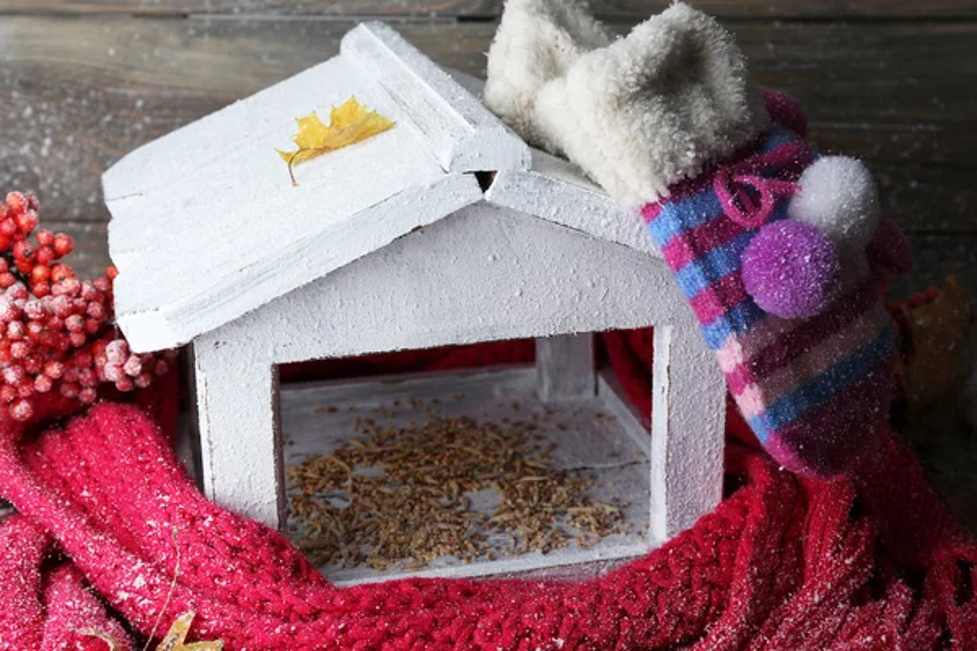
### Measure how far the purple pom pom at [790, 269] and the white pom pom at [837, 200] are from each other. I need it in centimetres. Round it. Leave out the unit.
5

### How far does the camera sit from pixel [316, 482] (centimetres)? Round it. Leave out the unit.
92

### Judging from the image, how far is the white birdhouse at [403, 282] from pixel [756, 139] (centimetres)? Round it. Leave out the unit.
17

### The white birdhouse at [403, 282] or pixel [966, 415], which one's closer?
white birdhouse at [403, 282]

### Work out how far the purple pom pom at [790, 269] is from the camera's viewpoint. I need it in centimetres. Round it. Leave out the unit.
75

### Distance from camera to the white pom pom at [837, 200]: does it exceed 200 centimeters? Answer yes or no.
No.

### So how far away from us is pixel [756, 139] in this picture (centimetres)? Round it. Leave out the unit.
82

